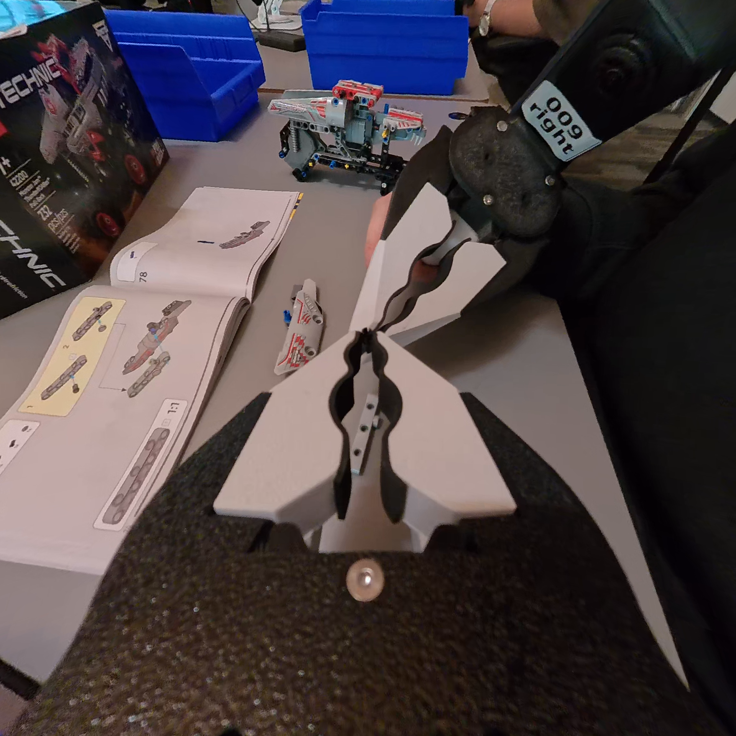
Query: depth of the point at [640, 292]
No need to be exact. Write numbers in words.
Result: Twenty-two centimetres
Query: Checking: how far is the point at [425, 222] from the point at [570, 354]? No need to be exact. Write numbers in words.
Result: Sixteen centimetres
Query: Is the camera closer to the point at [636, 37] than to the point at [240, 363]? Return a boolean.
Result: True
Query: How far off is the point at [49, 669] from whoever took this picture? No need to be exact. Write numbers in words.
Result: Fourteen centimetres
